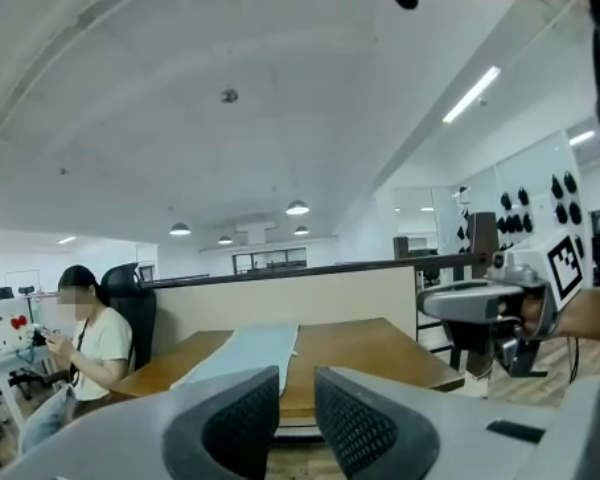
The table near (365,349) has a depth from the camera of 1.9 feet.
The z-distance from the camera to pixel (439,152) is 9.8 feet.
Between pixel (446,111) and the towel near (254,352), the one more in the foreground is the towel near (254,352).
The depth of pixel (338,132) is 10.8 feet.
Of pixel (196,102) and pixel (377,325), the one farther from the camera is pixel (196,102).
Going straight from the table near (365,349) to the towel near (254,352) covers 1.3 feet.
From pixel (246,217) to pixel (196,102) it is 9.8 feet.
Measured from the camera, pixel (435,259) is 3.1 feet away.
